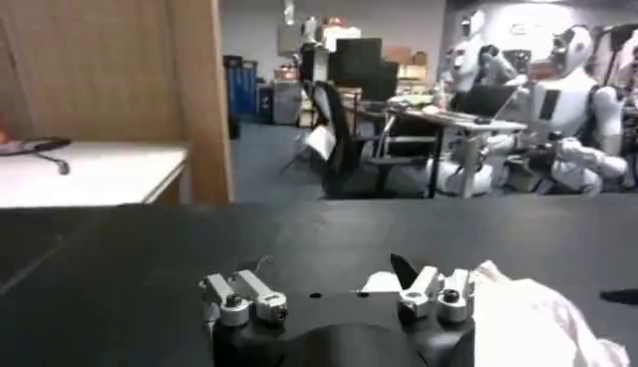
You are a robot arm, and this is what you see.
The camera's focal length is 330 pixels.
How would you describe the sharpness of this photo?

The image is somewhat blurry and lacks fine detail.

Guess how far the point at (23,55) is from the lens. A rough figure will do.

112 cm

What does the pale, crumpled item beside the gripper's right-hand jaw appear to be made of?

Soft fabric

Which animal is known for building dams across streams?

The beaver

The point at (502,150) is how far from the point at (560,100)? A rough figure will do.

44 cm

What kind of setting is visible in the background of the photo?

A cluttered robotics workspace or laboratory

